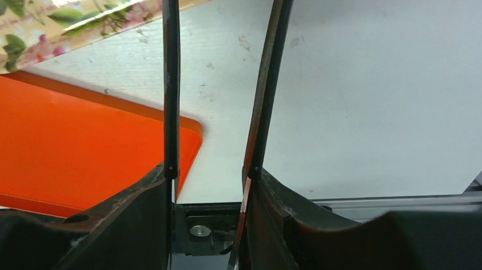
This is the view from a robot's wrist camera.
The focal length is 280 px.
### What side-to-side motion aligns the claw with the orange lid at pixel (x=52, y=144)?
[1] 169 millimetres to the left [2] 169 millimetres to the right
1

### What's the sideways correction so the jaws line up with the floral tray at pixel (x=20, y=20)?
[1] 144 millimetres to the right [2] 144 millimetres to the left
2

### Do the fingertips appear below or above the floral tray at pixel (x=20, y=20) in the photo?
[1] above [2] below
2

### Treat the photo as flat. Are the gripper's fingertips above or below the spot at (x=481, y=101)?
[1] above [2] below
2

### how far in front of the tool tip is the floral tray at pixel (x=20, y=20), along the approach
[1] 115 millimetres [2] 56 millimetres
1

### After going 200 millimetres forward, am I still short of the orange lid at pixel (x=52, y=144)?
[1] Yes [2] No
2

